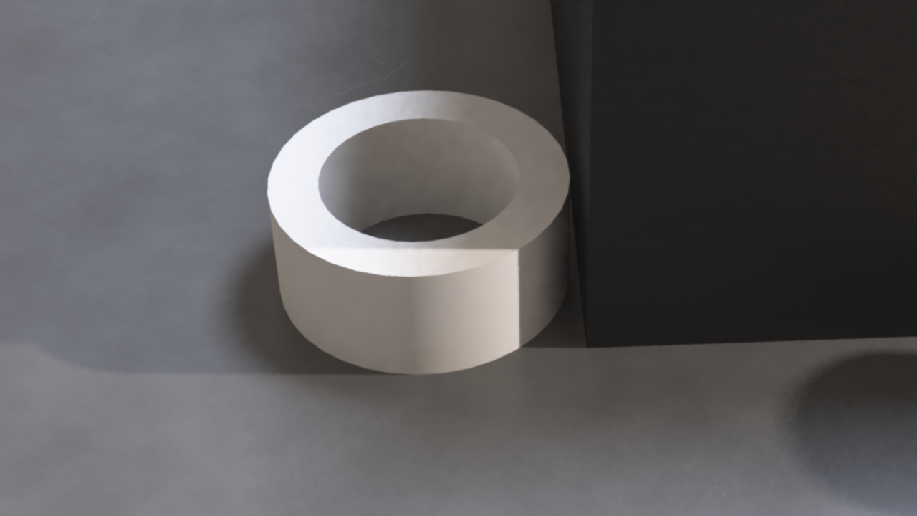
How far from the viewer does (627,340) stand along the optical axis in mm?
660

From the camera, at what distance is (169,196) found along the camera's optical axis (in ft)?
2.43

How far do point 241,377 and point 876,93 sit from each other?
251 mm

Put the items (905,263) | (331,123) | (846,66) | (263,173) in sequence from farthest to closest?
(263,173), (331,123), (905,263), (846,66)

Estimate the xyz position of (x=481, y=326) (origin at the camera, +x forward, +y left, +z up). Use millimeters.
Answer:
(646, -9, -25)

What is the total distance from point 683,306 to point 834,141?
0.09 m

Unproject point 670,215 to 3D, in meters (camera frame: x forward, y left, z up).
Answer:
(0.622, -0.074, 0.015)

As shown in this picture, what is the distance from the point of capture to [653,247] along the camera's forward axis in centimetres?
63.1

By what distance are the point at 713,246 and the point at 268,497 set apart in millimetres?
180

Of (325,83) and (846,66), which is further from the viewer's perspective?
(325,83)

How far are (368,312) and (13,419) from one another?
0.445 ft

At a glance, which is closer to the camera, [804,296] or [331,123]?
[804,296]

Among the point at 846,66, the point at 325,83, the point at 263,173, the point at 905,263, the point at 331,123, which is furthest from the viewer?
the point at 325,83

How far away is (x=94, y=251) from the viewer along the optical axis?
715mm

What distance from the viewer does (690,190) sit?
61.5cm

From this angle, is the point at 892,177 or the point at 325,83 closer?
the point at 892,177

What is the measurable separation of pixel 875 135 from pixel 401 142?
19.3 centimetres

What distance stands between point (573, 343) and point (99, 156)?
9.23 inches

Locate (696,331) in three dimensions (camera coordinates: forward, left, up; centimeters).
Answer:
(65.8, -8.9, -2.7)

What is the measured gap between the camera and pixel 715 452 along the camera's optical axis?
0.62 metres

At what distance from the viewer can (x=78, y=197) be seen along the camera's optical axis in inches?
29.25

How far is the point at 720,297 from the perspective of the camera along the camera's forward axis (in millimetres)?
647

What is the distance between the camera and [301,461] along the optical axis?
2.045 ft
